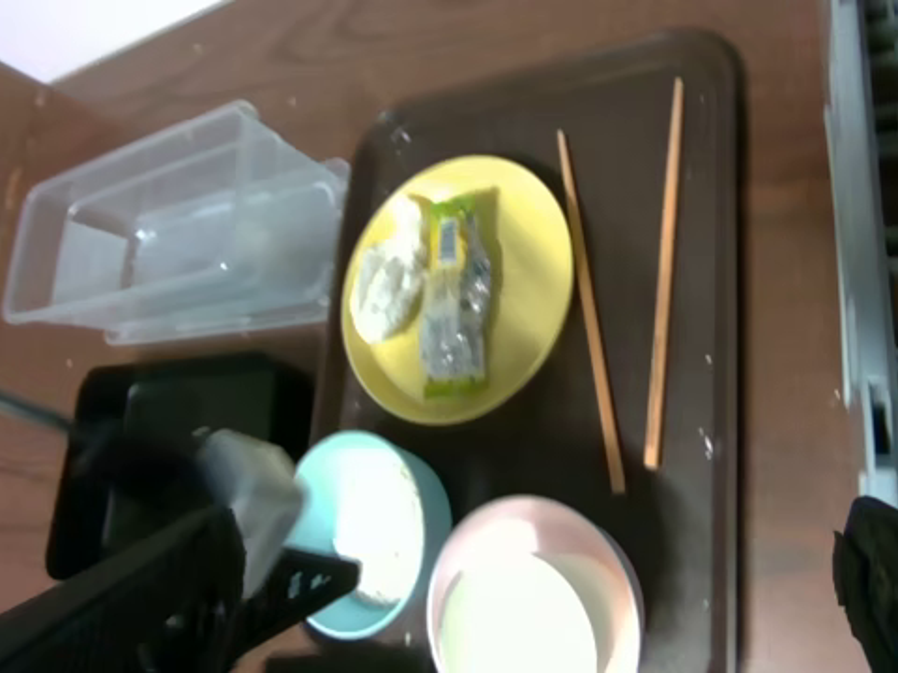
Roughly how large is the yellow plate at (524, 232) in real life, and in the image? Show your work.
True size ≈ 18.6 cm
Edge pixels: (395, 414), (519, 165)
Size in pixels = √((519 - 395)² + (414 - 165)²) = 278 px
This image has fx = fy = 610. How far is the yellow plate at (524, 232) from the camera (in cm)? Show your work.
Depth = focal length · true size / size in pixels = 610 · 18.6 / 278 = 40.8 cm
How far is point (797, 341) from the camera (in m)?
0.32
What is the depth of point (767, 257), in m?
0.33
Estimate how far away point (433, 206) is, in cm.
42.7
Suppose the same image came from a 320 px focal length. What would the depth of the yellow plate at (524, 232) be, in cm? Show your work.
Depth = focal length · true size / size in pixels = 320 · 18.6 / 278 = 21.4 cm
